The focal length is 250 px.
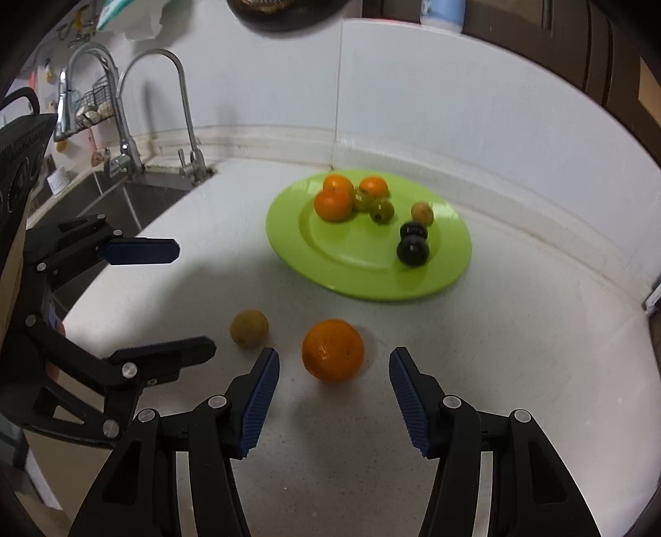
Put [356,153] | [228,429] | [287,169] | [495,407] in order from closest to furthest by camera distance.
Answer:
[228,429], [495,407], [356,153], [287,169]

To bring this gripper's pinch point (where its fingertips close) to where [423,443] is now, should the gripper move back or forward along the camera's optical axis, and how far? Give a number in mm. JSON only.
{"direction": "back", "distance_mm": 63}

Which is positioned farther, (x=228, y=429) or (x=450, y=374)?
(x=450, y=374)

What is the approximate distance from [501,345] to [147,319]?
315mm

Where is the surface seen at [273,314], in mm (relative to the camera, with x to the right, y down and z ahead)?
(-48, 24, 197)

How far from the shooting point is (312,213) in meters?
0.276

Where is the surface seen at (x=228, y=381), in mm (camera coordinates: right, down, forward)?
(-74, 68, 158)

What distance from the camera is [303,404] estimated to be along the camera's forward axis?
0.153 meters

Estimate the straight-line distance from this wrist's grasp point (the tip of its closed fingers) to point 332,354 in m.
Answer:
0.016

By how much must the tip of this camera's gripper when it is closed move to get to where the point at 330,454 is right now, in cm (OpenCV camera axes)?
(-0.4, 6.8, 0.2)

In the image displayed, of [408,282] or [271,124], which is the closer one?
[408,282]

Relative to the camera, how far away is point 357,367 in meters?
0.150

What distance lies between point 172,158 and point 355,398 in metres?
0.602

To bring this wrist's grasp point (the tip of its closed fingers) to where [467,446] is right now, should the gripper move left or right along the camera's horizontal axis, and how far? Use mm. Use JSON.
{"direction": "right", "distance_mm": 36}

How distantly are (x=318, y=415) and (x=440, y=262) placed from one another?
0.169 m

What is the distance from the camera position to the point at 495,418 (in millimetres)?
67

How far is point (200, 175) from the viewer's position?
14.46 inches

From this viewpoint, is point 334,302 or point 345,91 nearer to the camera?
point 334,302

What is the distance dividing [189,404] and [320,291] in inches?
5.45

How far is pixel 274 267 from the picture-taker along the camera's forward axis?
231 mm

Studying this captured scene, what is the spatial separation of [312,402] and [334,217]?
181mm

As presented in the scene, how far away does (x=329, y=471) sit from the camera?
124 millimetres

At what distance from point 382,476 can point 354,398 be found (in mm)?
57

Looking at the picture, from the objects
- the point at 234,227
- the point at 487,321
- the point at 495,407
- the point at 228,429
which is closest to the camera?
the point at 228,429

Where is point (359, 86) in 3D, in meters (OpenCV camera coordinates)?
(0.034, -0.270, 0.269)

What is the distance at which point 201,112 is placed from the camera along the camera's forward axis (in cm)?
37.4

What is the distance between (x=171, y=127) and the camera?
0.420 m
